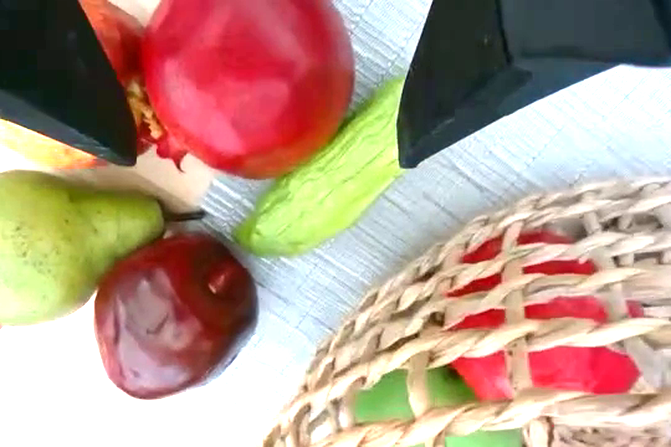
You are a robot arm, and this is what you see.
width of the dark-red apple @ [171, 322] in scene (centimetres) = 7.7
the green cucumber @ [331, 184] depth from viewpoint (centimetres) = 17.6
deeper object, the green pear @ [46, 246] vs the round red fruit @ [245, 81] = green pear
